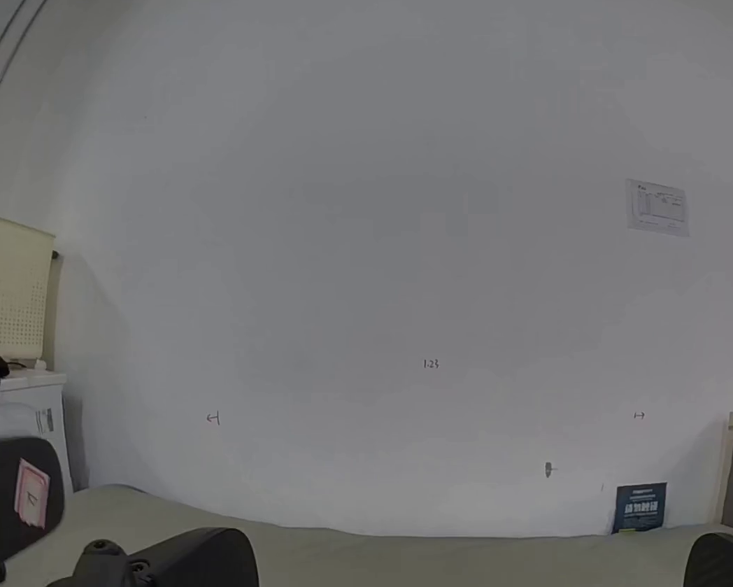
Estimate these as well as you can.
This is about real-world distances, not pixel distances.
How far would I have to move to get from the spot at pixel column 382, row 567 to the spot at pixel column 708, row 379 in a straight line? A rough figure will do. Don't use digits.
Forty-two inches
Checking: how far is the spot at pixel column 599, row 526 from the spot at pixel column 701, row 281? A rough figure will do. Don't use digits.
Thirty-two inches
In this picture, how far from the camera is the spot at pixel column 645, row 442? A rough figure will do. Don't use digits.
Thirty-four inches
